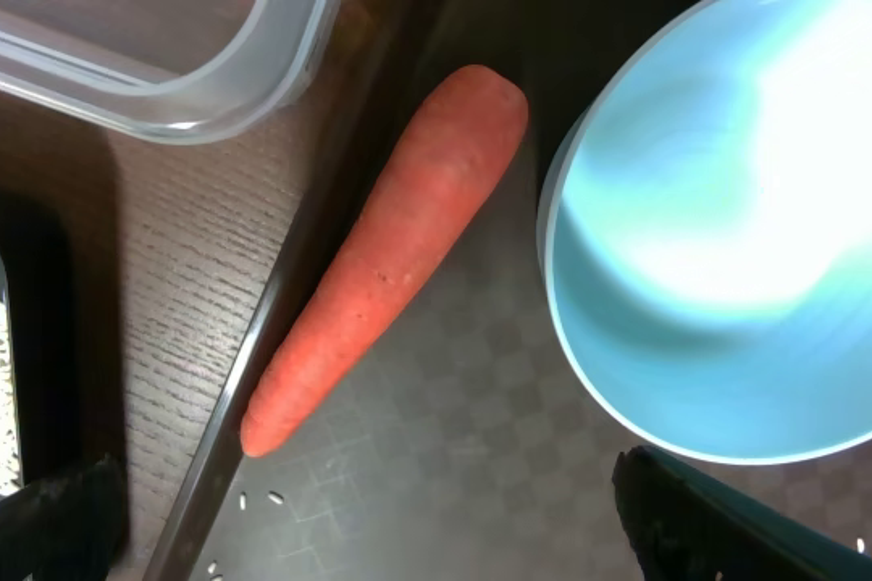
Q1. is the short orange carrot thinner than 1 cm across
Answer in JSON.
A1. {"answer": false}

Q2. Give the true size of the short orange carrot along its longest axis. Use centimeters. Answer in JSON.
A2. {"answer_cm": 13.5}

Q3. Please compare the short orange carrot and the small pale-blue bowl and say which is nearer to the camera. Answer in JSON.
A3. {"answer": "short orange carrot"}

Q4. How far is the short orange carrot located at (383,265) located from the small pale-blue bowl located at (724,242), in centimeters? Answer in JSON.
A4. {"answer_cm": 11.4}

